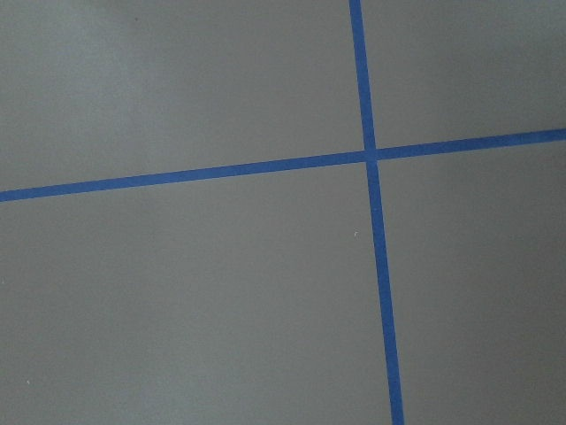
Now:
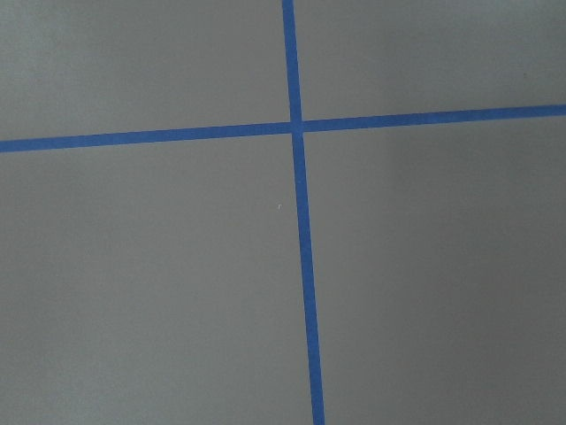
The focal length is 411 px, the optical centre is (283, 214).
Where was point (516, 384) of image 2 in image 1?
[551, 397]
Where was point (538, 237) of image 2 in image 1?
out of view
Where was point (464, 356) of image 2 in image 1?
[497, 367]
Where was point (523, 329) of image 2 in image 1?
[558, 341]
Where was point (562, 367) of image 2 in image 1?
out of view
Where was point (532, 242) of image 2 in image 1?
out of view
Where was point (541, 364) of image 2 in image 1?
out of view
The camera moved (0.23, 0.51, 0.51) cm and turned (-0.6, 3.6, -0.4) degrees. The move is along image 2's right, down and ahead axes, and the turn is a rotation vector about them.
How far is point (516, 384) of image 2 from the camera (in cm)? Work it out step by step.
Same point in image 1: (551, 397)
Lens distortion: small
Corrected for the turn = (551, 397) rotated by (0.6, -3.6, 0.4) degrees = (513, 387)
Parallax in x = 513 - 516 = -3 px, too small to triangulate
Depth by eye ~ 35.3 cm
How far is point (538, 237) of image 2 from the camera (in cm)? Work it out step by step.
Same point in image 1: out of view, so can't triangulate
Depth by eye ~ 35.6 cm
